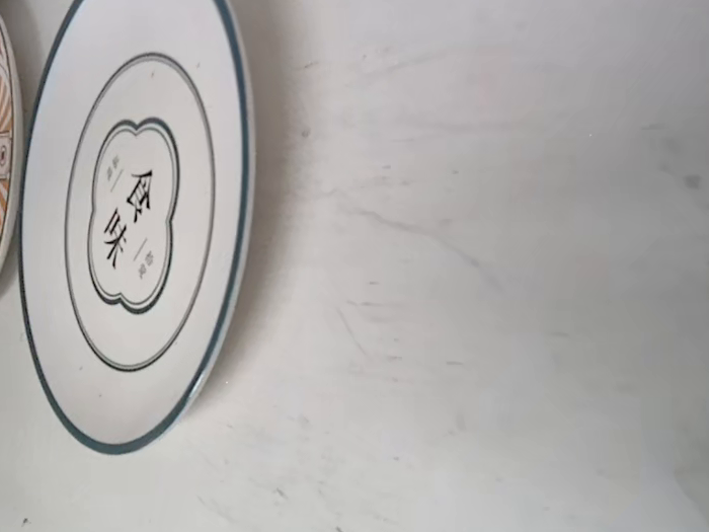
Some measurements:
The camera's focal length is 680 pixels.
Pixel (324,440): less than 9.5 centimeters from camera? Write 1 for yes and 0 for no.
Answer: 0
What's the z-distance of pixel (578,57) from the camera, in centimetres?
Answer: 15.5 centimeters
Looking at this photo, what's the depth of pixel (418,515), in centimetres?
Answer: 17.0 centimeters
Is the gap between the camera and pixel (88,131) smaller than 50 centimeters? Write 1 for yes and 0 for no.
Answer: 1
